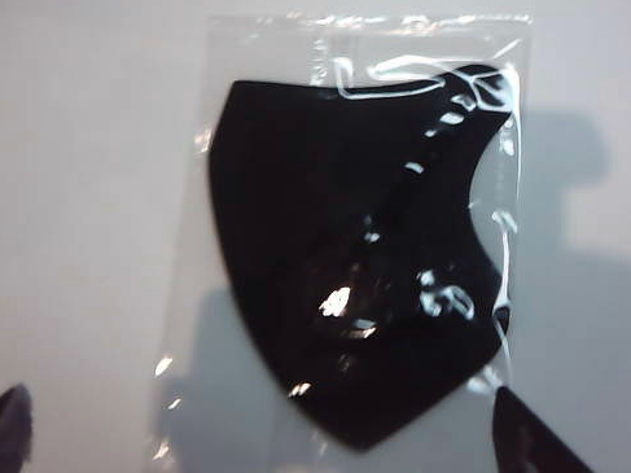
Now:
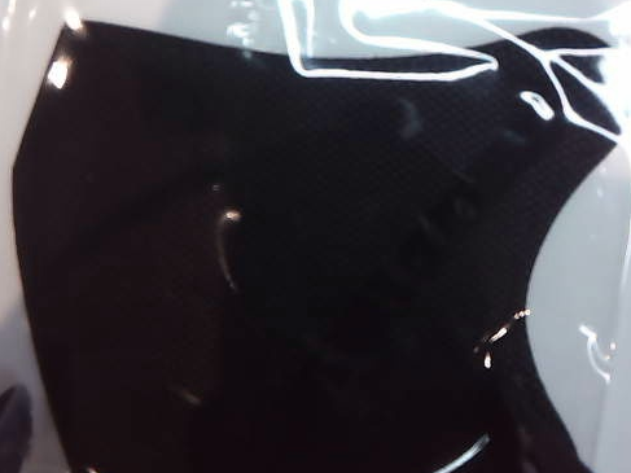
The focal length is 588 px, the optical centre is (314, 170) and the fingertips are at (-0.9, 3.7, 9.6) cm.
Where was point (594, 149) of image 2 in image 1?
[496, 121]
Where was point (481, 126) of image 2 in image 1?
[438, 113]
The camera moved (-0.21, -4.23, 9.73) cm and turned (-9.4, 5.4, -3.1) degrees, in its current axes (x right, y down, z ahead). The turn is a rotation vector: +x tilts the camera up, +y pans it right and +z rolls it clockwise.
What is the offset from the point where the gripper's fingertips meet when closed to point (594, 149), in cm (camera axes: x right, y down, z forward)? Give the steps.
Same point in image 1: (496, 121)
Lens distortion: small
With the camera's turn undone = (496, 121) rotated by (9.4, -5.4, 3.1) degrees = (446, 33)
Disparity in x = 446 - 594 = -148 px
Pixels from centre = 446 - 314 = 132 px
Depth = (focal length × move right - pixels from centre × move ahead) / disparity = (588 × (-0.21) - 132 × 9.73) / (-148) = (-123.48 - 1284.36) / (-148) = -1407.84 / (-148) = 9.5 cm
Right of the camera = (x - centre x) × depth / focal length = (594 - 314) × 9.5 / 588 = 4.5 cm
Down from the camera = (y - centre y) × depth / focal length = (149 - 170) × 9.5 / 588 = -0.3 cm
Offset = (right, down, depth) - fingertips = (4.5, -0.3, 9.5) - (-0.9, 3.7, 9.6) = (5.4, -4.0, -0.1) cm
Between the fingers? no
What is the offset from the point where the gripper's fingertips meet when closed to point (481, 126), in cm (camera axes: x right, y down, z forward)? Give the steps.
Same point in image 1: (438, 113)
Lens distortion: small
With the camera's turn undone = (438, 113) rotated by (9.4, -5.4, 3.1) degrees = (389, 20)
Disparity in y = 20 - 126 = -106 px
Pixels from centre = 20 - 170 = -150 px
Depth = (focal length × move down - pixels from centre × move ahead) / disparity = (588 × (-4.23) - (-150) × 9.73) / (-106) = (-2487.24 - (-1459.5)) / (-106) = -1027.74 / (-106) = 9.7 cm
Right of the camera = (x - centre x) × depth / focal length = (481 - 314) × 9.7 / 588 = 2.8 cm
Down from the camera = (y - centre y) × depth / focal length = (126 - 170) × 9.7 / 588 = -0.7 cm
Offset = (right, down, depth) - fingertips = (2.8, -0.7, 9.7) - (-0.9, 3.7, 9.6) = (3.7, -4.4, 0.1) cm
Between the fingers? no
